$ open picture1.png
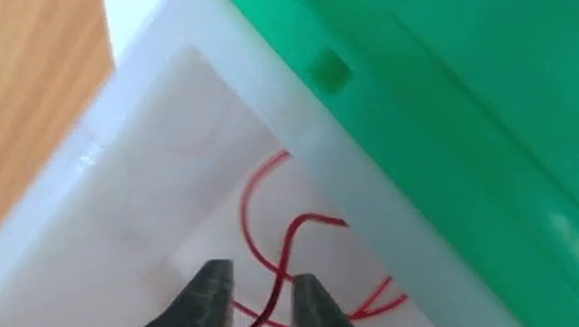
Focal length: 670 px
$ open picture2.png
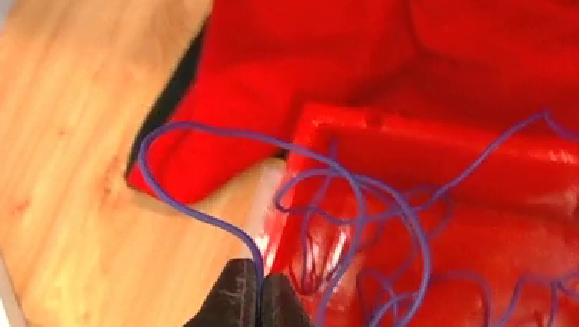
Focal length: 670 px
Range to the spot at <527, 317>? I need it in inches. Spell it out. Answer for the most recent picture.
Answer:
Thirteen inches.
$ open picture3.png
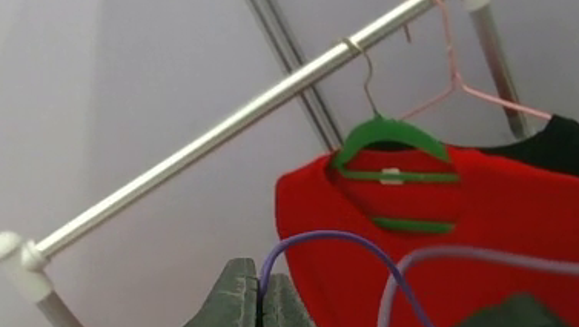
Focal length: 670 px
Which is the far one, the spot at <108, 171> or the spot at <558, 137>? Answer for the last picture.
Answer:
The spot at <108, 171>.
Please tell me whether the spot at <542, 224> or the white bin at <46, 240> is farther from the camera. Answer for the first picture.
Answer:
The white bin at <46, 240>.
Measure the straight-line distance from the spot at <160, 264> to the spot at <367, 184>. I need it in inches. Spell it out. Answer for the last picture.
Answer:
Twelve inches.
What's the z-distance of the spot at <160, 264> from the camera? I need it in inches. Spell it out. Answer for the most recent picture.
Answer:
Thirty-three inches.
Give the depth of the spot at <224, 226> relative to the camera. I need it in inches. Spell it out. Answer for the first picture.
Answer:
Eight inches.
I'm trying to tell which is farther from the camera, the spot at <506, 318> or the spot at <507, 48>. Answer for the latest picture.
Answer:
The spot at <507, 48>.
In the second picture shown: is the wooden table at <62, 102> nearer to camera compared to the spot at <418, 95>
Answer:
No.
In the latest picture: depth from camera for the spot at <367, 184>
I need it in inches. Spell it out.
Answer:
Twenty-seven inches.
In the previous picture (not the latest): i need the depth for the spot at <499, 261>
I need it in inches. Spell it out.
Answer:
Thirteen inches.
